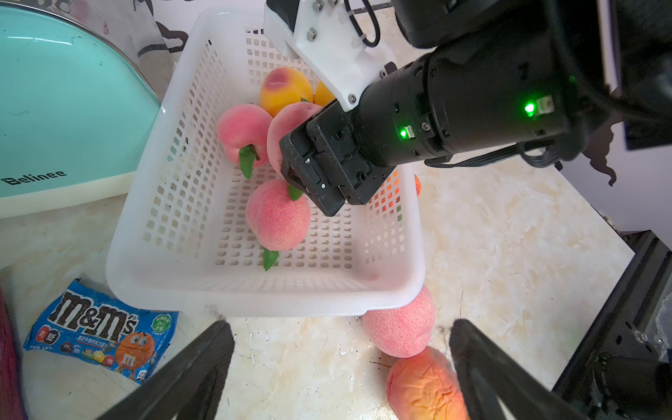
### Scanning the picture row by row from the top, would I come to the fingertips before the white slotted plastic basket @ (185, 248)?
no

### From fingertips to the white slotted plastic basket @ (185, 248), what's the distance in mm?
218 mm

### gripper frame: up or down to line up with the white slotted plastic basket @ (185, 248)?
down

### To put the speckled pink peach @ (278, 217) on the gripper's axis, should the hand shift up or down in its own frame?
down

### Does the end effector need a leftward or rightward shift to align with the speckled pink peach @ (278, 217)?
left

